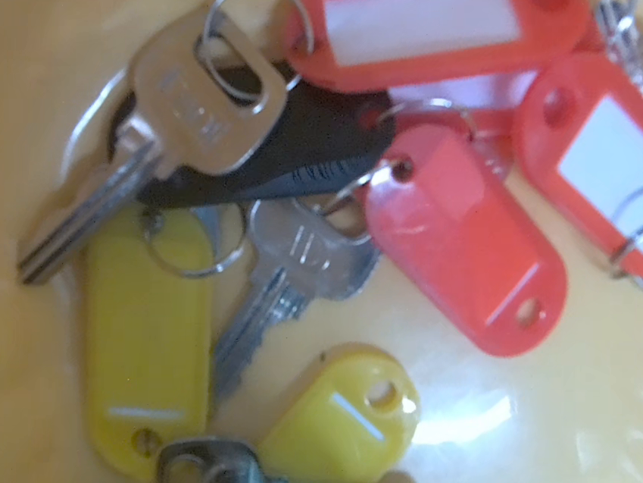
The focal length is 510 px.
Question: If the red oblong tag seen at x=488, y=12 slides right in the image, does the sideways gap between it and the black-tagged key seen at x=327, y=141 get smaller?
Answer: no

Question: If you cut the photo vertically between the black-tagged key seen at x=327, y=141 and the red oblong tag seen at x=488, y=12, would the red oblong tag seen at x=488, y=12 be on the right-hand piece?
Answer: yes

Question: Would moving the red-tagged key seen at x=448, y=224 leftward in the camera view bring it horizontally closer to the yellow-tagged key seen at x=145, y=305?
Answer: yes

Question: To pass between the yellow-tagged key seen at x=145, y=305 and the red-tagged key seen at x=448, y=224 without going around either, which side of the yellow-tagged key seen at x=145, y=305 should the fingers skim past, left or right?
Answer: right

